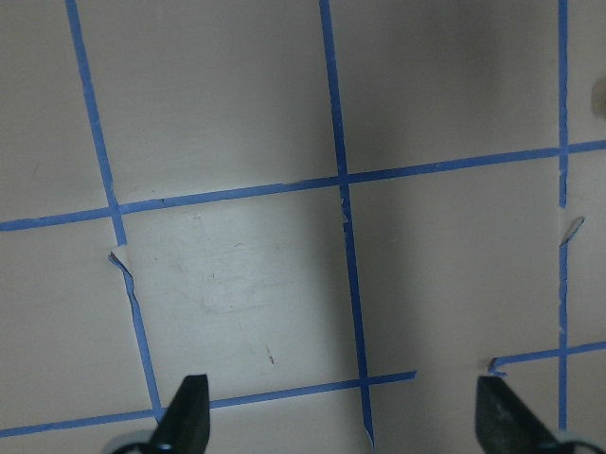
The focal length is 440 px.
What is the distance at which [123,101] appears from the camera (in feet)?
1.44

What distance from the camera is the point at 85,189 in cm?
45.5

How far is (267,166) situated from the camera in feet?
1.51

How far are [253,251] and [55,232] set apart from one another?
20.8 cm

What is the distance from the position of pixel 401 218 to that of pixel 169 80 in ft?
0.92

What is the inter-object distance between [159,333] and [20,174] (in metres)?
0.22

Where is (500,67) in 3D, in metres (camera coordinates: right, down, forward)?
(0.202, -0.167, 0.455)

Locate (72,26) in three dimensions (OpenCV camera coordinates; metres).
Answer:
(-0.225, -0.196, 0.422)

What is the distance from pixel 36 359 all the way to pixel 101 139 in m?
0.26

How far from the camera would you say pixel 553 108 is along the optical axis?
46.7 centimetres

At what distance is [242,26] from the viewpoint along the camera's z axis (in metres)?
0.43

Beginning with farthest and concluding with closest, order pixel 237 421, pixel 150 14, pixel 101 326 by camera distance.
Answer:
pixel 237 421 > pixel 101 326 > pixel 150 14

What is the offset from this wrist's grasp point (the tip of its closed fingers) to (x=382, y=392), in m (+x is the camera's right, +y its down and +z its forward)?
(0.079, 0.138, 0.364)

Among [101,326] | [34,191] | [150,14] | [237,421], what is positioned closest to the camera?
[150,14]

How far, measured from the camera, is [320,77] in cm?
44.6

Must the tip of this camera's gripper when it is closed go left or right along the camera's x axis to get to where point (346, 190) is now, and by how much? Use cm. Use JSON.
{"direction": "right", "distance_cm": 3.1}

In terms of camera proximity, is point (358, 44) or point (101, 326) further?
point (101, 326)

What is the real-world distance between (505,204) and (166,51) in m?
0.39

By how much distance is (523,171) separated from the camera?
18.86 inches

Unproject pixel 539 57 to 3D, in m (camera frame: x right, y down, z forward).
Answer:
(0.243, -0.179, 0.455)

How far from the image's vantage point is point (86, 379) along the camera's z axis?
498 mm

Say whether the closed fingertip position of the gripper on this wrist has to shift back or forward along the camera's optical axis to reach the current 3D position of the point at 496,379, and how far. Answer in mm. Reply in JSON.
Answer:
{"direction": "back", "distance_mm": 22}

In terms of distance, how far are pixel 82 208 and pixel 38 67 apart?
5.63 inches

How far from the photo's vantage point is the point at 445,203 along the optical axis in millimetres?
481

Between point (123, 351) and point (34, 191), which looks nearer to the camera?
point (34, 191)

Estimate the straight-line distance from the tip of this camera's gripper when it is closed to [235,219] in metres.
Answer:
0.33
